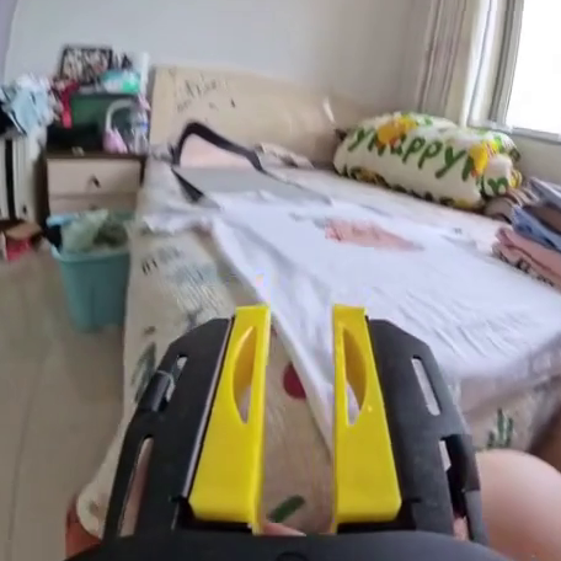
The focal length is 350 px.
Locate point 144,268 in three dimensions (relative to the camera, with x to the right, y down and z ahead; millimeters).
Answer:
(-194, -18, 473)

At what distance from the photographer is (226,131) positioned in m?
2.321

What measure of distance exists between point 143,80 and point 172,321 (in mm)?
2288

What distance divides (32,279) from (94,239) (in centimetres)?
61.0

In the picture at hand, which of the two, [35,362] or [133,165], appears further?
[133,165]

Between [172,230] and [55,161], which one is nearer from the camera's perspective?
[172,230]

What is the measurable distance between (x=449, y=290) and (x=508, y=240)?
476mm

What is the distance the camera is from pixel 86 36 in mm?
1840

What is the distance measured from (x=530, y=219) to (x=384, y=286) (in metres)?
0.587

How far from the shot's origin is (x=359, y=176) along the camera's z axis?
2.160 metres

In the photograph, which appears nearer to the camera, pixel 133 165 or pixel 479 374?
pixel 479 374

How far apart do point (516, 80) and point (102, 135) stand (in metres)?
2.826

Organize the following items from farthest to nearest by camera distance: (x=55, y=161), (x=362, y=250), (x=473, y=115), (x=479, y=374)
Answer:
(x=473, y=115), (x=55, y=161), (x=362, y=250), (x=479, y=374)

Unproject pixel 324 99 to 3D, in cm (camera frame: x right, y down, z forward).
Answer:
(33.3, -143.8, 251.9)

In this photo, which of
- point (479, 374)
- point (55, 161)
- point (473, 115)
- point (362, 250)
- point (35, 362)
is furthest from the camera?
point (473, 115)

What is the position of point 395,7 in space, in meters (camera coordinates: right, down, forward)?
(0.959, -2.376, 2.361)

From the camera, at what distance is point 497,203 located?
1632mm

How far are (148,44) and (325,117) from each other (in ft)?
4.722

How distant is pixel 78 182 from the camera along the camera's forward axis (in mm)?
1677

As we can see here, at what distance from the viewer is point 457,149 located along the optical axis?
1.629 m

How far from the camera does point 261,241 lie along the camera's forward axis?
1.725 ft

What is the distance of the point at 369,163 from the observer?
2062 mm

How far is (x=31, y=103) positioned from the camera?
148.0 centimetres
